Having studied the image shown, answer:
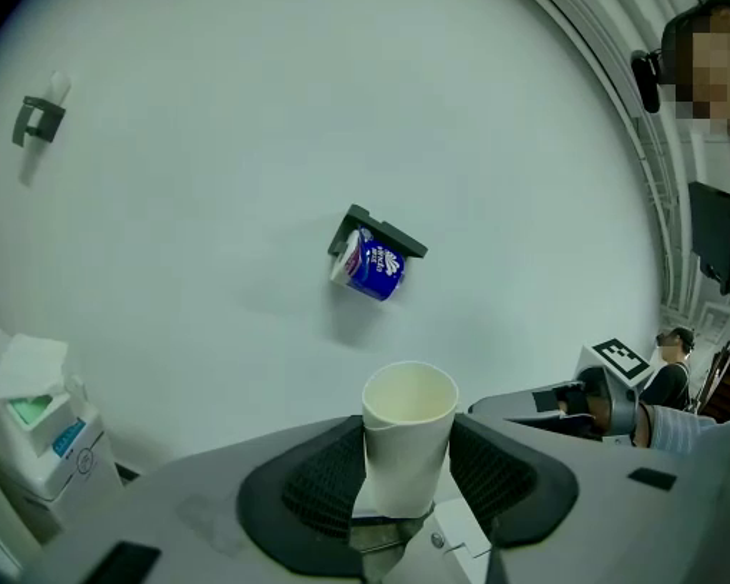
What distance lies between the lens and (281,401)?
50.5cm

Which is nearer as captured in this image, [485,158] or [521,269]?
[485,158]

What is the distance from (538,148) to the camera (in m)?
0.513

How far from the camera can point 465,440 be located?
0.080 meters

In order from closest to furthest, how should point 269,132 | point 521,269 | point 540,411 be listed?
point 540,411 → point 269,132 → point 521,269

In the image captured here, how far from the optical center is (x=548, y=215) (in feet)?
1.859

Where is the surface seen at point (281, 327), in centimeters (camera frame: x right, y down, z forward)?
(-18.8, 7.6, 47.5)

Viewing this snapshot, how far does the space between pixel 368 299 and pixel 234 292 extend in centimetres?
29.6

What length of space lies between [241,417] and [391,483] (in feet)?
1.863

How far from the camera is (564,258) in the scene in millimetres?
618

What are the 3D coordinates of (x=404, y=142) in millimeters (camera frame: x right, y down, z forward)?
(79, -349, 447)

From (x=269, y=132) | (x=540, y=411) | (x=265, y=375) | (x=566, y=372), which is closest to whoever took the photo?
(x=540, y=411)

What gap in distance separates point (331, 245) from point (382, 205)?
14.4 cm

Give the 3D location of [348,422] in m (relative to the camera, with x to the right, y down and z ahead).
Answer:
(-0.010, 0.063, 0.095)

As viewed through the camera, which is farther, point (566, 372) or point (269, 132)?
point (566, 372)

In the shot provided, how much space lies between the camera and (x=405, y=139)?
0.446 m

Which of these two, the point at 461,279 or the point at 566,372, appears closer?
the point at 461,279

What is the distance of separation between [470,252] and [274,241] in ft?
1.560

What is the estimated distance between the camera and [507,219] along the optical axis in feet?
1.758

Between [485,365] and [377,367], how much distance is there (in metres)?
0.383

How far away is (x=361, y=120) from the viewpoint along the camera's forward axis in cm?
42.1

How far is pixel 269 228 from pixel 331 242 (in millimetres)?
130

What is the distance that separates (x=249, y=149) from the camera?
1.289ft
